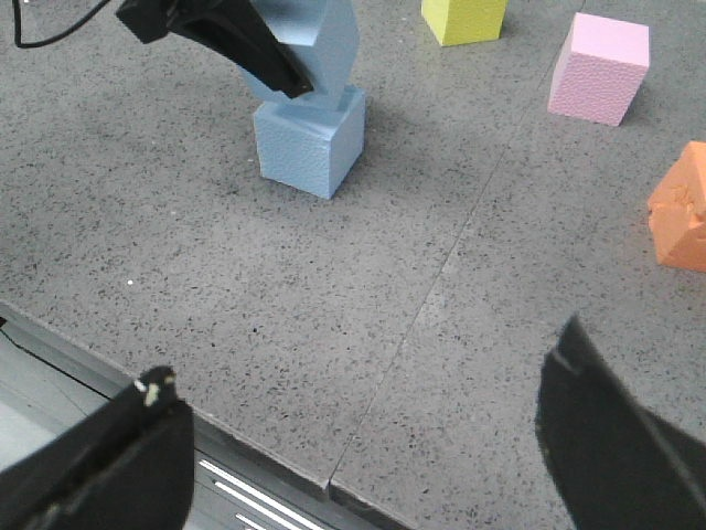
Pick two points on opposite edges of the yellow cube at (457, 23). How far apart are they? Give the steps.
Actual size ≈ 7.1 cm
Endpoints: (427, 23), (501, 23)
Size in the image = 501 − 427 = 74 px
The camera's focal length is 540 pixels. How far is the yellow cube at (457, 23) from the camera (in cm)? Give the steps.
Distance from the camera = focal length × actual size / size in the image = 540 × 7.1 / 74 = 51.8 cm
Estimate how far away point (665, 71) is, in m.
0.517
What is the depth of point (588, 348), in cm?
11.2
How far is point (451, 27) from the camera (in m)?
0.517
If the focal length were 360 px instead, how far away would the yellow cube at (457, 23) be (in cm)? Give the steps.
Distance from the camera = focal length × actual size / size in the image = 360 × 7.1 / 74 = 34.5 cm
